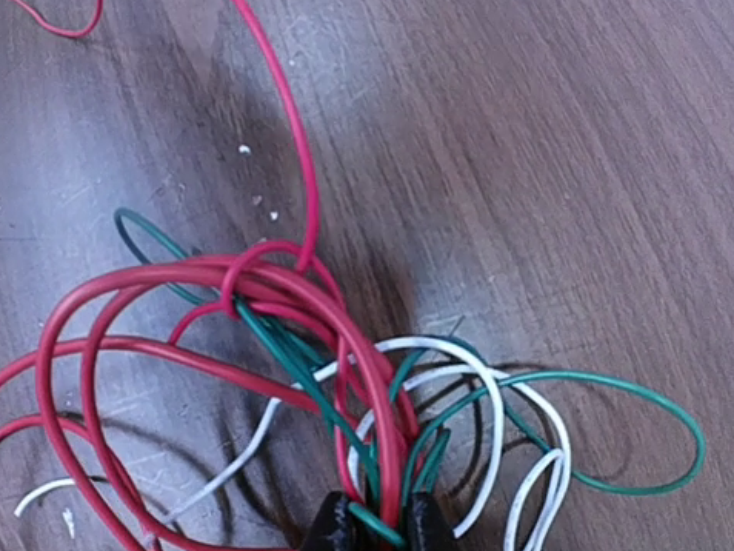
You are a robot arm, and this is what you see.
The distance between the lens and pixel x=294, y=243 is 12.8 centimetres.
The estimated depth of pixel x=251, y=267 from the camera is 9.6 centimetres.
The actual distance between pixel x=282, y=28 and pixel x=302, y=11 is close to 0.9 centimetres.
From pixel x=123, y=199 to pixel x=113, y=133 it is 2.3 centimetres.
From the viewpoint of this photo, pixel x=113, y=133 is 14.6 centimetres away.
